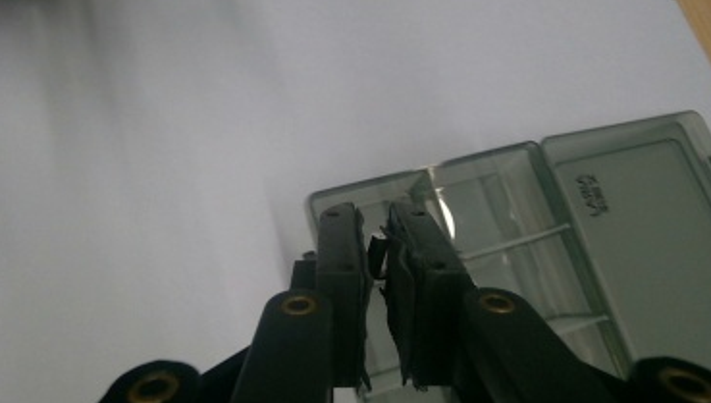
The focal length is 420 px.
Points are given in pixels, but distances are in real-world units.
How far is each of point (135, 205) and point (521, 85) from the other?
25.9 centimetres

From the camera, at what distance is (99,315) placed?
0.217m

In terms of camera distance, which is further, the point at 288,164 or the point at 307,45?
the point at 307,45

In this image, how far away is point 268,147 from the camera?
25.7cm

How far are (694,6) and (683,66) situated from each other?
0.065 metres

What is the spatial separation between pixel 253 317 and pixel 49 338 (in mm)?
108

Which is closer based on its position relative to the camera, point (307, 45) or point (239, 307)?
point (239, 307)

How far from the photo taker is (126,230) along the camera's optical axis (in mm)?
232

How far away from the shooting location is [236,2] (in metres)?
0.283

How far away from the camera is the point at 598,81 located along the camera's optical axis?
0.300 metres

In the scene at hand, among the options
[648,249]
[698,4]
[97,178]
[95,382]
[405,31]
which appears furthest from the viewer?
[698,4]

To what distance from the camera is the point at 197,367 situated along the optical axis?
216mm

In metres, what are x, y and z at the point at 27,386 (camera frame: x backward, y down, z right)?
(-0.204, 0.095, -0.168)

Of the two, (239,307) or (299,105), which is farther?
(299,105)

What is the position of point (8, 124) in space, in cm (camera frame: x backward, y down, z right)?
(-24.0, -4.6, -20.8)

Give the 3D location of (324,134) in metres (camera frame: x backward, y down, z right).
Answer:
(-0.264, -0.042, -0.020)

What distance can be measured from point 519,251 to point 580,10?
7.58 inches

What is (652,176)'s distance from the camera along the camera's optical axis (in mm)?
274

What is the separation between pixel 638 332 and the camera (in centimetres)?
24.4

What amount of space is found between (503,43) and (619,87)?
0.086m

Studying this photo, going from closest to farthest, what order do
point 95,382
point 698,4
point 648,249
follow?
point 95,382 < point 648,249 < point 698,4

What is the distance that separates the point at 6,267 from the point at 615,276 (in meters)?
0.343

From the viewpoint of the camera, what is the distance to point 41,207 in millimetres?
229
